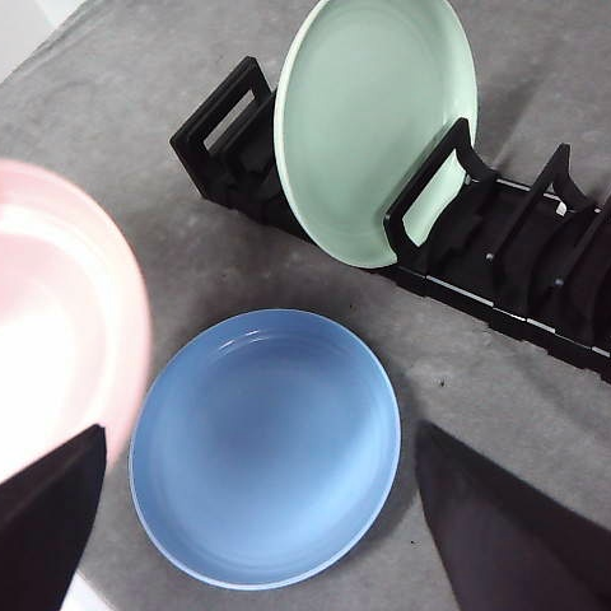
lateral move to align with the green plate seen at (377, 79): 8.5 centimetres right.
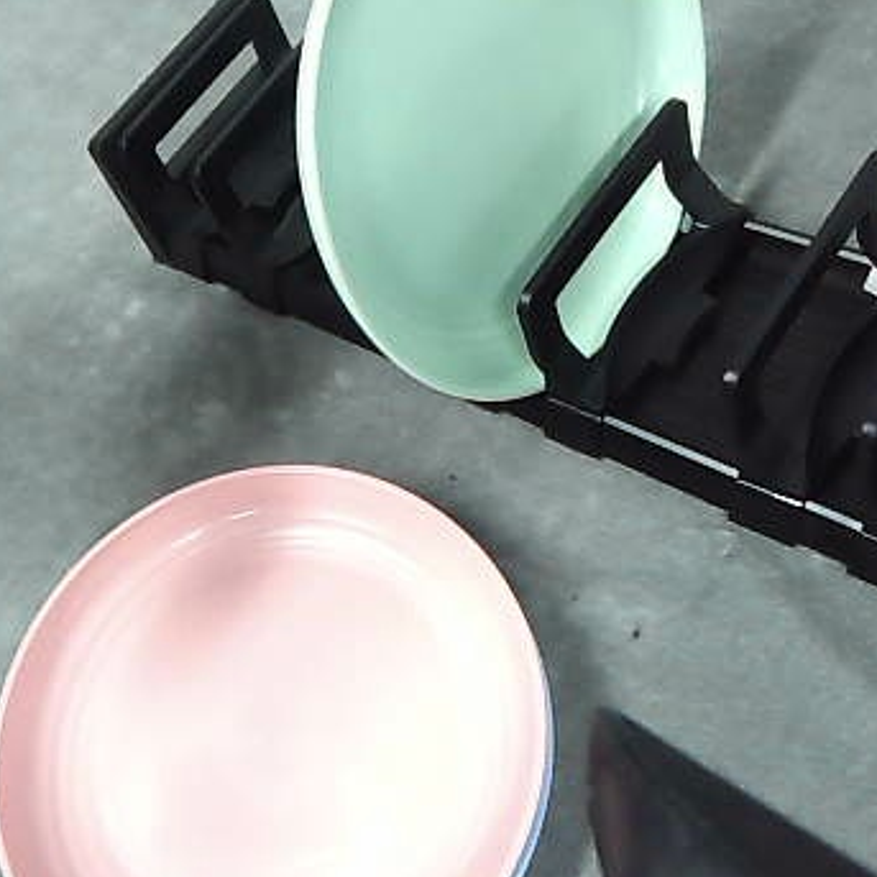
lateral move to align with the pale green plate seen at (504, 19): 8.2 centimetres right.
